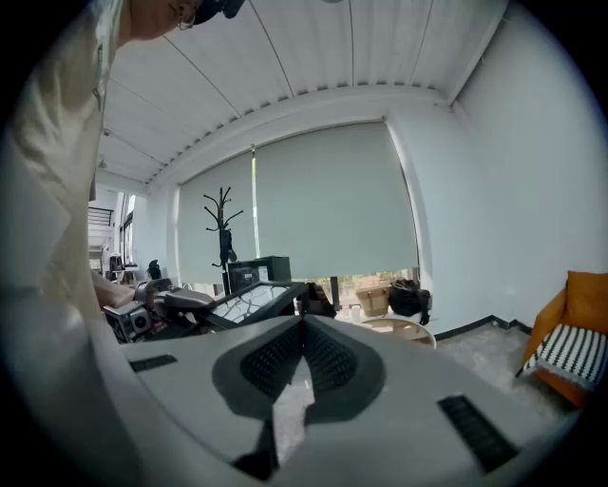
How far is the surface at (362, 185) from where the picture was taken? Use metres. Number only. 1.384
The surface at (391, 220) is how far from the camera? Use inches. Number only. 51.5
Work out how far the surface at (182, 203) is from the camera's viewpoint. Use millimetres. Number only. 2012
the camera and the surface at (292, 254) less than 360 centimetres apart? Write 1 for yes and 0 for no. 1
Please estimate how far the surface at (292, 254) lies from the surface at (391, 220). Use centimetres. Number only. 108.8
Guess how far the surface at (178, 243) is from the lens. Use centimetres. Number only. 200.4
